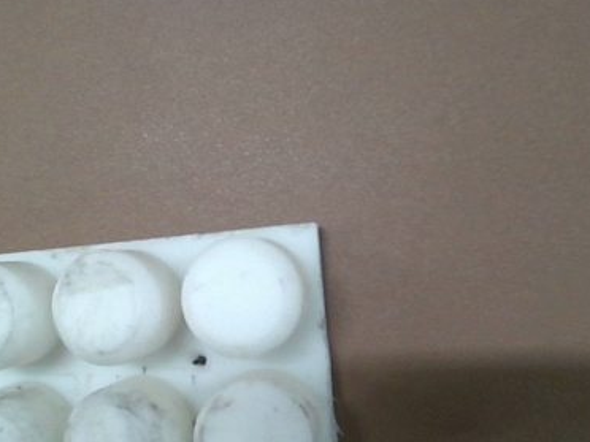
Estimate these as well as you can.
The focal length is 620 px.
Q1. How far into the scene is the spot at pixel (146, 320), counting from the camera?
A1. 13.4cm

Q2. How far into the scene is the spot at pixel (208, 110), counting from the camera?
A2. 15.9cm

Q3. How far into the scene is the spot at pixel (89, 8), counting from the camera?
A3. 16.6cm

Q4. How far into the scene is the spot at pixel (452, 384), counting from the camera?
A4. 14.5cm

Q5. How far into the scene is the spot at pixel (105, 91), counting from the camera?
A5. 16.3cm

